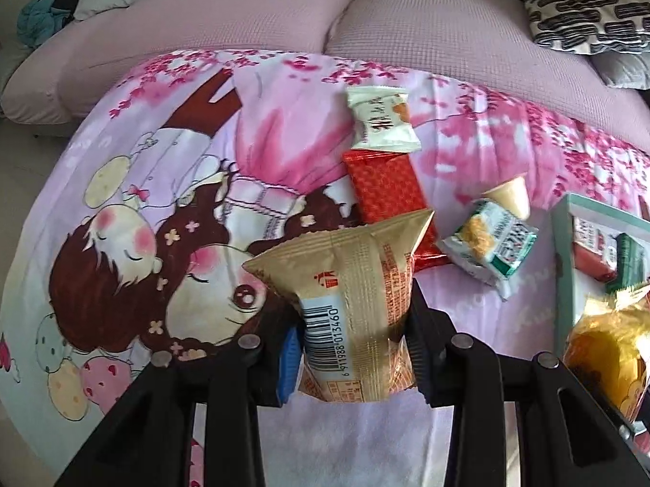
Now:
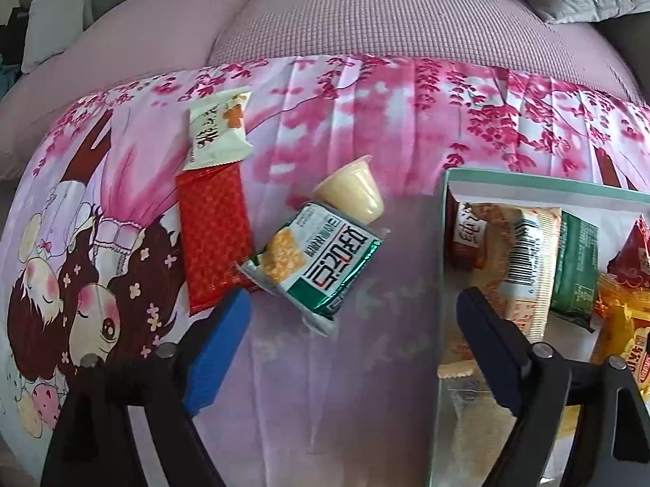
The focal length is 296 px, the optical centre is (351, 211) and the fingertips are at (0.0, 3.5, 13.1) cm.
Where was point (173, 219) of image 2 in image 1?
[342, 192]
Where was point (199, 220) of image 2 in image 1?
[382, 197]
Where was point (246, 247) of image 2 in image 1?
[432, 228]
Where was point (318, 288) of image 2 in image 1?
[506, 262]
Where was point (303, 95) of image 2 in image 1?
[449, 110]
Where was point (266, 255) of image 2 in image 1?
[465, 234]
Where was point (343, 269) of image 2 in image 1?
[519, 251]
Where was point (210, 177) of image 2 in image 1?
[383, 160]
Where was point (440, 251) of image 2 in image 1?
[566, 250]
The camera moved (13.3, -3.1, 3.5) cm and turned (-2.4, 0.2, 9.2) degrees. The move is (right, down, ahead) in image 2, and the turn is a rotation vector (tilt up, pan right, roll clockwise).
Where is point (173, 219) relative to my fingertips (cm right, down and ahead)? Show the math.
Same point in image 1: (342, 192)
Lens distortion: too large to triangulate
Depth ≈ 20.8 cm
Right of the camera ≈ -14.5 cm
Down from the camera ≈ 0.7 cm
From the fingertips = (right, down, depth) - fingertips = (-14.5, 0.7, 20.8) - (0.0, 3.5, 13.1) = (-14.5, -2.8, 7.7) cm
If I closed now, would that point be between the fingertips? no
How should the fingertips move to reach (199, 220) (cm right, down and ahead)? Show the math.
Same point in image 1: (382, 197)
Lens distortion: too large to triangulate
Depth ≈ 19.8 cm
Right of the camera ≈ -11.3 cm
Down from the camera ≈ 0.6 cm
From the fingertips = (right, down, depth) - fingertips = (-11.3, 0.6, 19.8) - (0.0, 3.5, 13.1) = (-11.3, -2.9, 6.7) cm
If I closed now, would that point be between the fingertips? no
